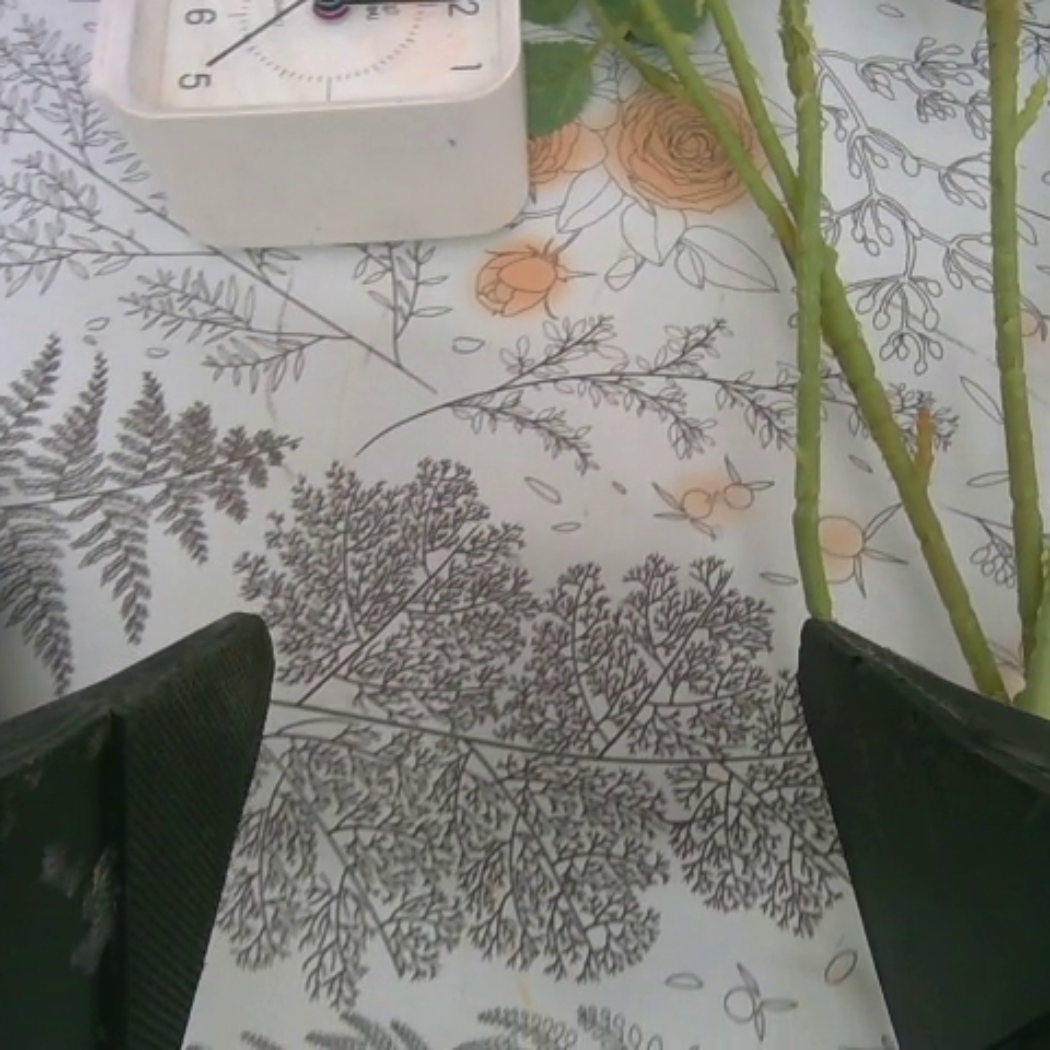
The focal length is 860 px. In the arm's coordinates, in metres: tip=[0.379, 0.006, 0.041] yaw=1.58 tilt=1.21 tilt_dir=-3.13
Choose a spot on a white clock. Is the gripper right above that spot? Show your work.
White clock: pixel (292, 121)
Spot straight below the gripper: (530, 664)
Offset right in the image ≈ -0.048 m
Offset up in the image ≈ 0.101 m
Image right, in the arm's axes = (cos(yaw), sin(yaw)) = (cos(1.58), sin(1.58)) = (-0.009, 1.000)
Image up, in the arm's axes = (-sin(yaw), cos(yaw)) = (-1.000, -0.009)
Move = offset right × image right + offset up × image up = -0.048 × (-0.009, 1.000) + 0.101 × (-1.000, -0.009) = (-0.101, -0.049) m
Goal = tip + move = (0.379, 0.006) + (-0.101, -0.049) = (0.278, -0.043) m
Length of the move = √((-0.101)² + (-0.049)²) = 0.112 m
Lined up (within 0.02 m)? 0.112 ≥ 0.02, so no
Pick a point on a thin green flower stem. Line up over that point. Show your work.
Thin green flower stem: pixel (797, 38)
Spot straight below the gripper: (530, 664)
Offset right in the image ≈ 0.066 m
Offset up in the image ≈ 0.156 m
Image right, in the arm's axes = (cos(yaw), sin(yaw)) = (cos(1.58), sin(1.58)) = (-0.009, 1.000)
Image up, in the arm's axes = (-sin(yaw), cos(yaw)) = (-1.000, -0.009)
Move = offset right × image right + offset up × image up = 0.066 × (-0.009, 1.000) + 0.156 × (-1.000, -0.009) = (-0.157, 0.065) m
Goal = tip + move = (0.379, 0.006) + (-0.157, 0.065) = (0.222, 0.071) m
Length of the move = √((-0.157)² + 0.065²) = 0.170 m
Lined up to begin with (within 0.02 m)? 0.170 ≥ 0.02, so no
